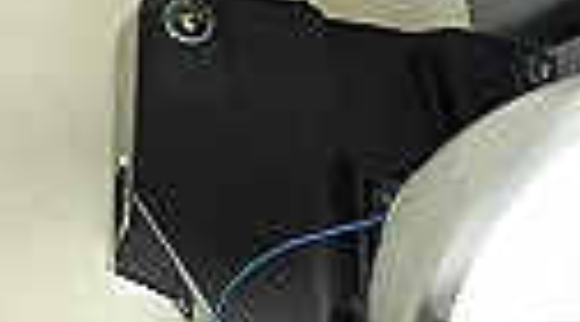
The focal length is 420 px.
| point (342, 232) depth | 42.8 centimeters. |
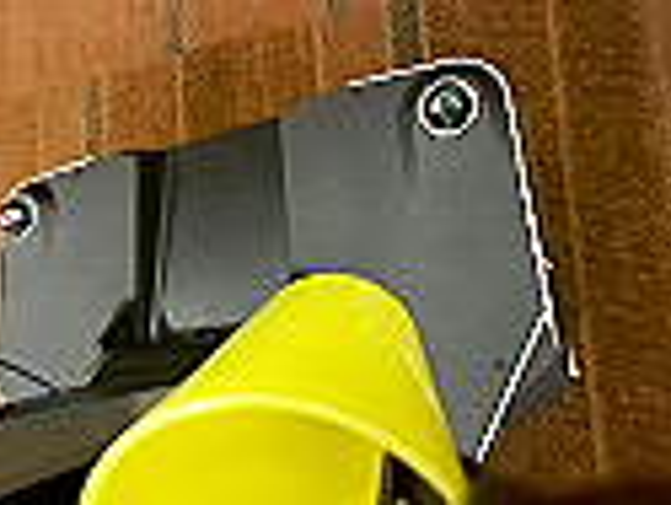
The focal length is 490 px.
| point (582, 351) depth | 62.8 centimeters. |
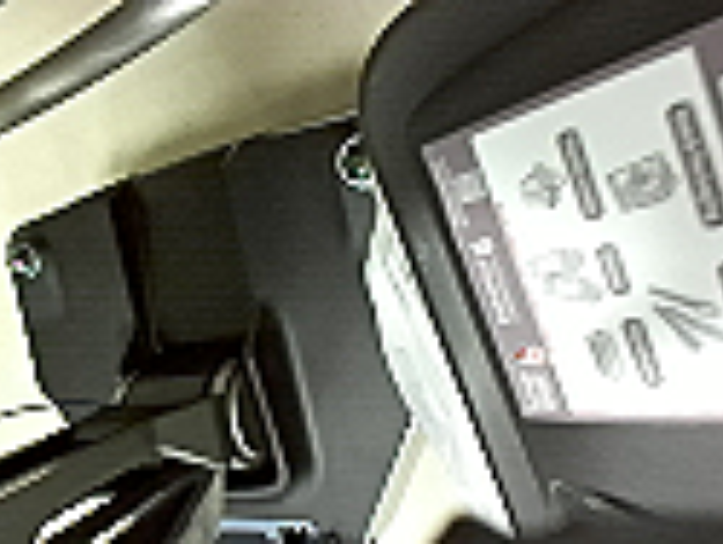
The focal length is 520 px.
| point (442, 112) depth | 20.7 centimeters. |
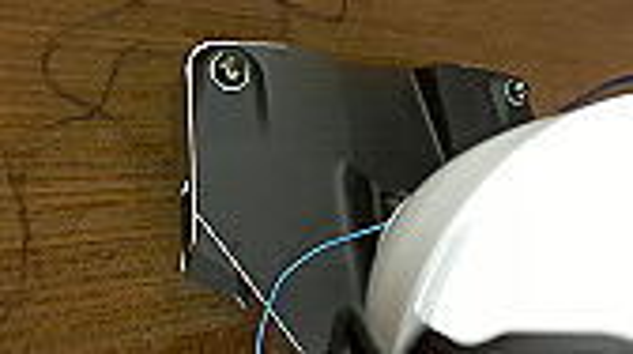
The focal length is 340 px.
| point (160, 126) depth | 69.1 centimeters. |
